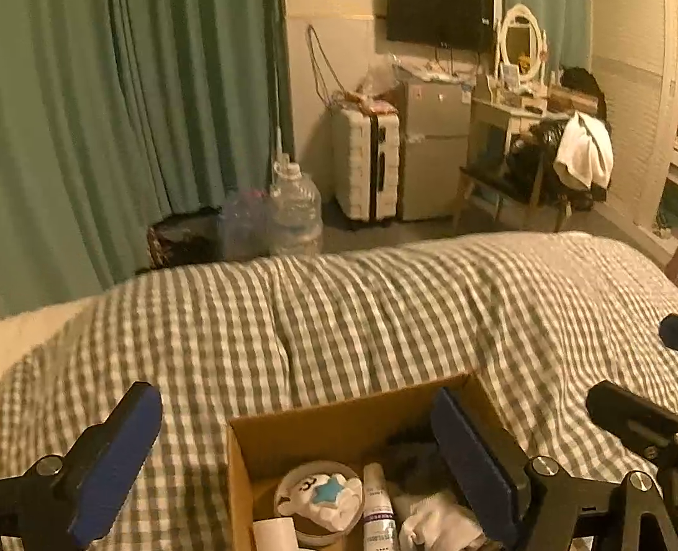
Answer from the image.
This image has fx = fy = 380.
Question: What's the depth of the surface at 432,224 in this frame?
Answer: approximately 213.4 cm

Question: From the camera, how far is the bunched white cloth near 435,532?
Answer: approximately 25.4 cm

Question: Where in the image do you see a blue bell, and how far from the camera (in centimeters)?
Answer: not visible

